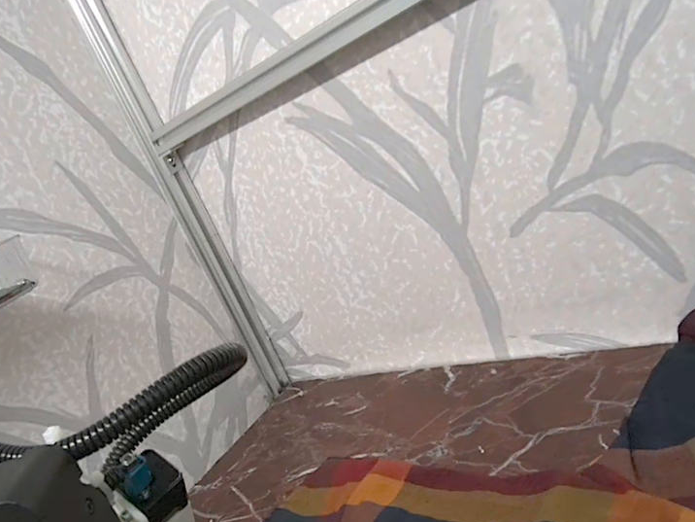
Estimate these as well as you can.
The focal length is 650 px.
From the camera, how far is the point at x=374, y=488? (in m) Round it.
approximately 0.62 m

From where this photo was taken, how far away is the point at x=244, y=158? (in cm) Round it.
approximately 92 cm

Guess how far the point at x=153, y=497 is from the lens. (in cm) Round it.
approximately 34 cm

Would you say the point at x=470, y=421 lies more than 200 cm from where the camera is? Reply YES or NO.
NO

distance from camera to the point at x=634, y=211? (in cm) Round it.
approximately 69 cm

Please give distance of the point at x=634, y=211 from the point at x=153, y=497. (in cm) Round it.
approximately 54 cm

